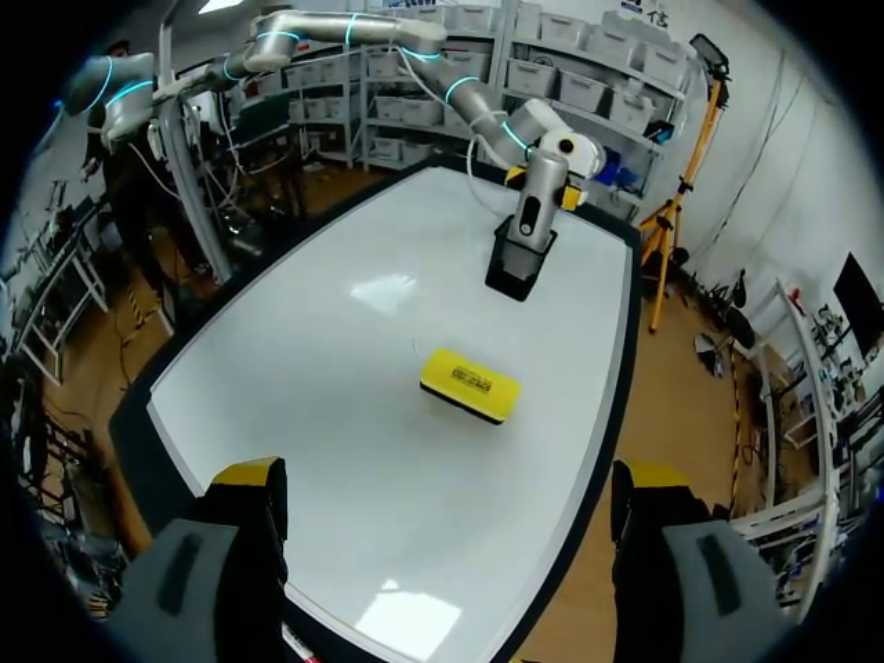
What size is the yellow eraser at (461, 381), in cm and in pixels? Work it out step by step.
Real size ≈ 10.9 cm
Opposite edges: (426, 364), (513, 406)
Size in pixels = √((513 − 426)² + (406 − 364)²) = 97 px
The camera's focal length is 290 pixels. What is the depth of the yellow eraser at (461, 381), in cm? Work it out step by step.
Distance = focal length × real size / size in pixels = 290 × 10.9 / 97 = 32.6 cm
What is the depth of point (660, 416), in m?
1.188
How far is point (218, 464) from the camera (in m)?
0.246
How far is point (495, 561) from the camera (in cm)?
22.9
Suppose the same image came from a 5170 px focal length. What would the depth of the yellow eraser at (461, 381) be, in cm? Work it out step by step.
Distance = focal length × real size / size in pixels = 5170 × 10.9 / 97 = 581.0 cm
